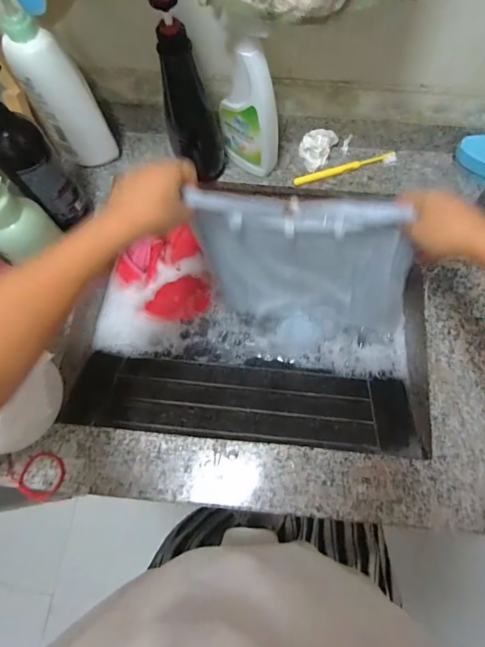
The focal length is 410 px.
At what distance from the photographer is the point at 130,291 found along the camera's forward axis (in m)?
0.692

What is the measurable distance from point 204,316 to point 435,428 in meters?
0.381

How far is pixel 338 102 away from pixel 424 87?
12.0 centimetres

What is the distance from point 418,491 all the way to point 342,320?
26.8 centimetres

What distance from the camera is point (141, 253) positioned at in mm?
707

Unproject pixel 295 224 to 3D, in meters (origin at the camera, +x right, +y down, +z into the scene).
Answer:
(0.058, -0.108, 0.431)

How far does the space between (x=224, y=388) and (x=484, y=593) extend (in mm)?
1055

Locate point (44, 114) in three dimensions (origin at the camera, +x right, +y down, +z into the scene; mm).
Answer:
(-287, -304, 586)

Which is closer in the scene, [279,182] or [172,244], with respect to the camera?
[279,182]

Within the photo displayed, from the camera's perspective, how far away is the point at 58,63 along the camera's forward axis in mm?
517

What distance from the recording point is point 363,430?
0.565 metres

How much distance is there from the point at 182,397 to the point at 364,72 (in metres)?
0.523

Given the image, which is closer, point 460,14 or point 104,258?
point 104,258

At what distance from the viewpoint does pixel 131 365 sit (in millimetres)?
645

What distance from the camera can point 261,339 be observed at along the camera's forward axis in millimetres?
671

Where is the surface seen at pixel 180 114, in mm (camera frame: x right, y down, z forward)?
(-87, -293, 552)

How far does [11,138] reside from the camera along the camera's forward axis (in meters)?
0.480

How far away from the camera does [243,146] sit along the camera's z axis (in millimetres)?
603

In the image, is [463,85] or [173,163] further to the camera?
[463,85]

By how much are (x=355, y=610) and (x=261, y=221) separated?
355 mm

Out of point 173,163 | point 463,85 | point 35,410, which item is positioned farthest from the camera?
point 463,85

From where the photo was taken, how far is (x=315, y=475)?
503mm

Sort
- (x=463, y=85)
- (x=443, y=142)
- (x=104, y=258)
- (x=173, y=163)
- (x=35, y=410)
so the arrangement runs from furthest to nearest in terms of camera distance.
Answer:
(x=443, y=142) → (x=463, y=85) → (x=35, y=410) → (x=173, y=163) → (x=104, y=258)
